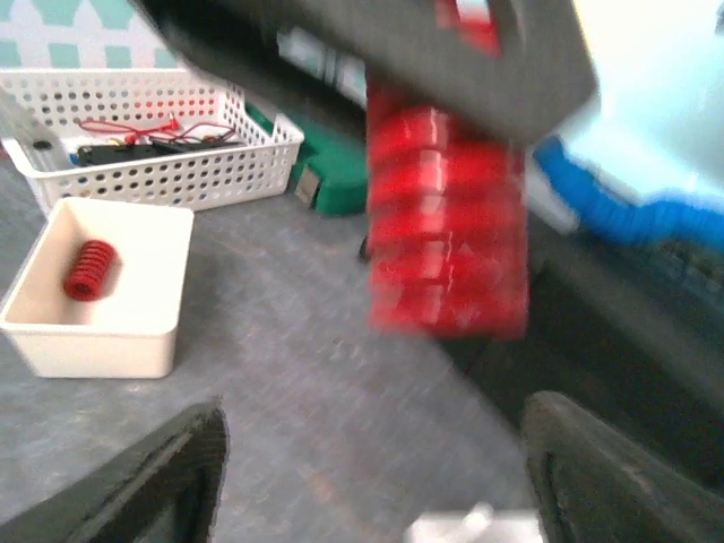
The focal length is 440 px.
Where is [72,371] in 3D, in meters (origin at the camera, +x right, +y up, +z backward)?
(-0.217, -0.077, -0.330)

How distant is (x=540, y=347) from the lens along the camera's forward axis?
1.106ft

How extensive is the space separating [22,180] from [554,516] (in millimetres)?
592

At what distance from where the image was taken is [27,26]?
0.506 meters

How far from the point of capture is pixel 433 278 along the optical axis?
2.42 inches

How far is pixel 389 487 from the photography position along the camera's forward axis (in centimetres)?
34.2

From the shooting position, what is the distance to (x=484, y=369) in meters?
0.400

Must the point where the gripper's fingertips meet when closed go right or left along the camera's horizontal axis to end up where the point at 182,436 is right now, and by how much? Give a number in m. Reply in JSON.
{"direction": "left", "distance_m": 0.032}

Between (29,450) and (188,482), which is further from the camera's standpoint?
(29,450)

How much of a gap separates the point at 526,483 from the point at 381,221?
15.32 inches

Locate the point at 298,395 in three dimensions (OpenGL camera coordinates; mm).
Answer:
(-53, -109, -379)

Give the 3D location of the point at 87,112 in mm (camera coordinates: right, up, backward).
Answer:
(-345, 200, -553)

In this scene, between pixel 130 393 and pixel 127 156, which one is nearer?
pixel 130 393

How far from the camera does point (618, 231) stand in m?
0.333

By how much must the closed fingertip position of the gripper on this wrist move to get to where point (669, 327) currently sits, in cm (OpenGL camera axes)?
(19.7, -0.4, -18.2)

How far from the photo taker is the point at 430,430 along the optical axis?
38.8 cm

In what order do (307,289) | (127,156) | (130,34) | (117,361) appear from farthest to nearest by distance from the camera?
(130,34), (127,156), (307,289), (117,361)

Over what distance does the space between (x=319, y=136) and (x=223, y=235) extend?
21.5cm

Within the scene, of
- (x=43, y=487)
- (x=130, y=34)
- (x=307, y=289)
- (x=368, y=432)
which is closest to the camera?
(x=43, y=487)

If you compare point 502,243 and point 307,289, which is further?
point 307,289

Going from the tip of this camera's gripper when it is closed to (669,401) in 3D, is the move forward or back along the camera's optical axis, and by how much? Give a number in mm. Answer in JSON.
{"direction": "forward", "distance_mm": 178}

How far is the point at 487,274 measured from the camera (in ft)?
0.199

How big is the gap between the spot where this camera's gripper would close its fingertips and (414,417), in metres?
0.318

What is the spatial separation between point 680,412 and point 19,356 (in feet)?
1.544

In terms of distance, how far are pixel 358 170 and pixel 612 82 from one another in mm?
300

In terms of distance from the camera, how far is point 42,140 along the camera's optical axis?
531 mm

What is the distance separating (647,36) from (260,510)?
53.5cm
